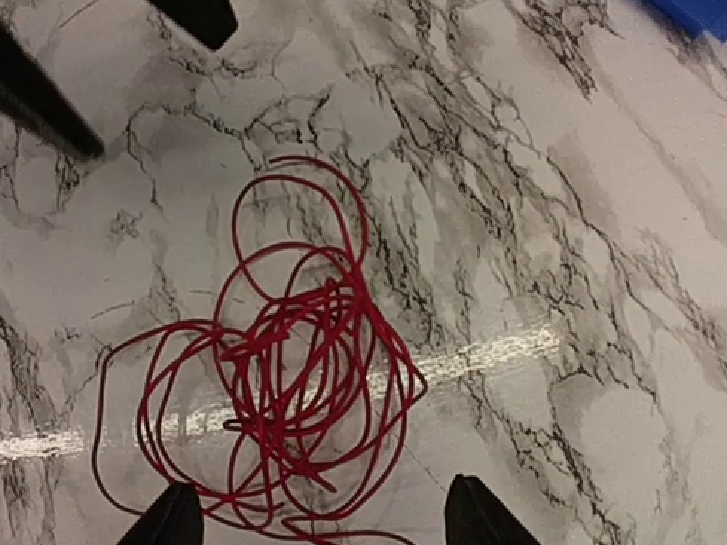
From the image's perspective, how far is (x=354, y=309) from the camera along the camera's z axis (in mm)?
208

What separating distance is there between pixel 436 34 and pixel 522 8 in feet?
0.189

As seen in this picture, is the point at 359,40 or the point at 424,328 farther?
the point at 359,40

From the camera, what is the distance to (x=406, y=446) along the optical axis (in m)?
0.196

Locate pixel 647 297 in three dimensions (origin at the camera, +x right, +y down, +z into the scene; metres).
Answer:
(0.132, 0.013, 0.214)

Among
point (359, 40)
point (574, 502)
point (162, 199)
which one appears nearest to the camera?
point (574, 502)

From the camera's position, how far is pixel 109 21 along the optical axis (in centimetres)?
24.3

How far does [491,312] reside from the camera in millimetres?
210

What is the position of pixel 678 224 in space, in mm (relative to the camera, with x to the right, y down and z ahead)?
(158, -22, 223)

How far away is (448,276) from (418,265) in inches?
0.53

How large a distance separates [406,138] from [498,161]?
44 mm

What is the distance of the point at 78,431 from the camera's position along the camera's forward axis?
0.192m

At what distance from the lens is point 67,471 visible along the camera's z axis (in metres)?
0.187

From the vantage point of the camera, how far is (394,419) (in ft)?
0.647

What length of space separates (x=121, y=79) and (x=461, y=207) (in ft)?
0.603

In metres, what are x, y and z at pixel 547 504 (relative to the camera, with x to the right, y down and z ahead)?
(0.078, 0.097, 0.192)

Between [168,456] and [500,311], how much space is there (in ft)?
0.493

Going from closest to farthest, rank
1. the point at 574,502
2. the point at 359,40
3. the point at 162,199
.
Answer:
the point at 574,502 → the point at 162,199 → the point at 359,40

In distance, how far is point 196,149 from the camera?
0.224 metres

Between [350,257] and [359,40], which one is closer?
[350,257]

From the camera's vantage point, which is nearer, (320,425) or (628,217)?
(320,425)

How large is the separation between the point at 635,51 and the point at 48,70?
0.335 meters

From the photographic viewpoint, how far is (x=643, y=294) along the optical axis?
21.4 cm
